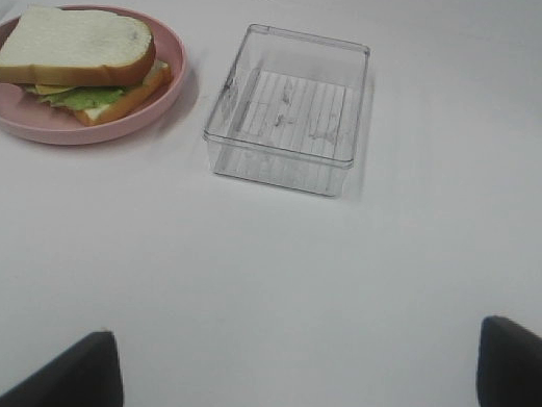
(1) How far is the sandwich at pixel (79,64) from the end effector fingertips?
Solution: About 43.6 centimeters from the sandwich at pixel (79,64).
